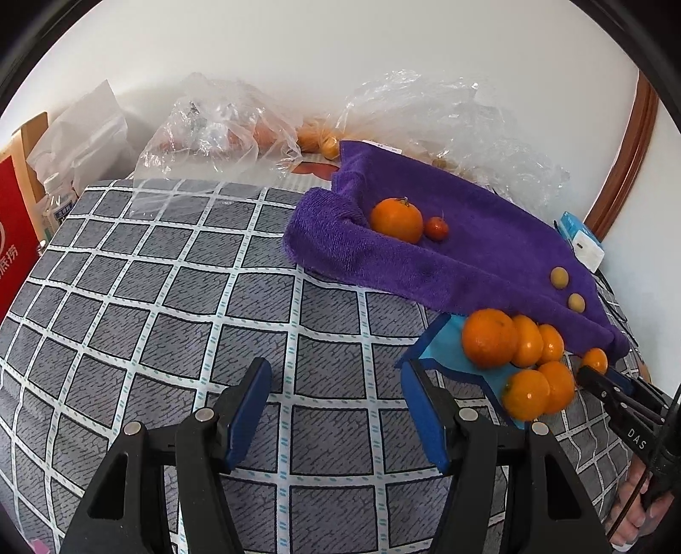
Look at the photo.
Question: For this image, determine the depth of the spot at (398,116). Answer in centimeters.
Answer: 32 cm

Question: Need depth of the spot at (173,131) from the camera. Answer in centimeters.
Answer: 20 cm

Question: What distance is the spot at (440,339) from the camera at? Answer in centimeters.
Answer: 16 cm

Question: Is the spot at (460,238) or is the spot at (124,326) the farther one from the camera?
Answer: The spot at (460,238)

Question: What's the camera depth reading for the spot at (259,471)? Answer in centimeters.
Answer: 9 cm

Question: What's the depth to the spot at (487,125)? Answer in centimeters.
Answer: 32 cm

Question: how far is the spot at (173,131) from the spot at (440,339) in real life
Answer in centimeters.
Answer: 32 cm

